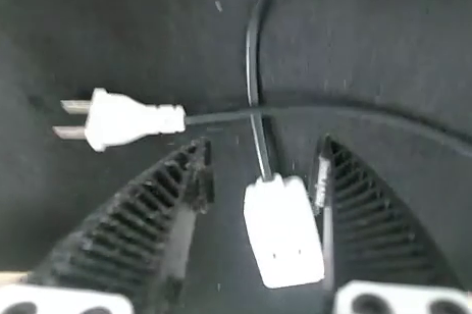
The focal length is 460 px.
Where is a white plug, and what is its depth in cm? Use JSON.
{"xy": [118, 120], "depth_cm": 20.1}
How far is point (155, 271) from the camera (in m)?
0.086
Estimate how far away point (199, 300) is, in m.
0.256
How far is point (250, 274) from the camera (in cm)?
24.6
